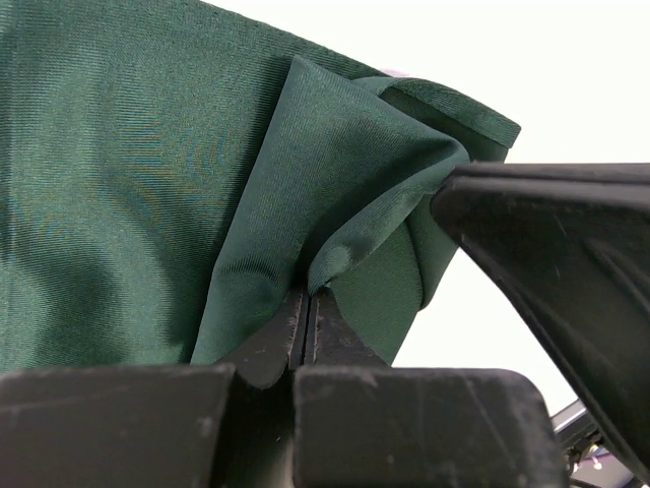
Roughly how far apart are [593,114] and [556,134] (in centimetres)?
2.5

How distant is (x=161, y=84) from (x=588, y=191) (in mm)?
103

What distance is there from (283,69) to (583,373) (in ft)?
0.356

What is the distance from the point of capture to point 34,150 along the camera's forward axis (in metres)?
0.096

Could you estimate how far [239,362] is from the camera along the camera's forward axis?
77 millimetres

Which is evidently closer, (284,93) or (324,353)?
(324,353)

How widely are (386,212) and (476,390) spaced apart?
9.9 centimetres

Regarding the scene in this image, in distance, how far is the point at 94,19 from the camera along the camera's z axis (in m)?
0.091

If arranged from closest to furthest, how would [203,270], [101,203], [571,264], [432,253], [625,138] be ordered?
1. [571,264]
2. [101,203]
3. [203,270]
4. [432,253]
5. [625,138]

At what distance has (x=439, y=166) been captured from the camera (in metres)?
0.124

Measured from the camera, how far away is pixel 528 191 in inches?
3.33

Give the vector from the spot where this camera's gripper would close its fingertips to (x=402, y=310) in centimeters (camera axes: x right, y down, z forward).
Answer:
(3.8, 1.0, 2.0)

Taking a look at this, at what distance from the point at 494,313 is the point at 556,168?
0.164 meters

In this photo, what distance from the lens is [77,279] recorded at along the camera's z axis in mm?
114

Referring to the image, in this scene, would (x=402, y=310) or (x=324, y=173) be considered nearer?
(x=324, y=173)

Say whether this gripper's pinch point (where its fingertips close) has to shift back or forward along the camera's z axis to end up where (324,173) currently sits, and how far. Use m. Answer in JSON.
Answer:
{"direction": "back", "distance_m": 0.025}

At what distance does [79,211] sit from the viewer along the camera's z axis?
107mm

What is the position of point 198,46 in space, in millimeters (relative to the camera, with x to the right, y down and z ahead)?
(-33, -52, 102)

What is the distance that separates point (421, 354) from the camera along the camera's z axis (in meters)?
0.221

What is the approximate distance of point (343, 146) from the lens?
12.2 cm

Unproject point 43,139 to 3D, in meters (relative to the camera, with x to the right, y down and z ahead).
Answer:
(-0.070, -0.027, 0.096)

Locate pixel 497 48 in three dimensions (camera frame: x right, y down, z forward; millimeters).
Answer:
(63, -75, 146)

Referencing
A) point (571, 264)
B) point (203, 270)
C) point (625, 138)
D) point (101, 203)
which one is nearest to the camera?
point (571, 264)

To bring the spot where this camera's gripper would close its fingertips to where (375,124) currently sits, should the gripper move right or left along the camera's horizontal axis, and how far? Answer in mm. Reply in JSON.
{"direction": "right", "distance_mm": 20}

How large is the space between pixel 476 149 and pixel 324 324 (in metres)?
0.090

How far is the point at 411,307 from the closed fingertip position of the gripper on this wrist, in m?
0.047
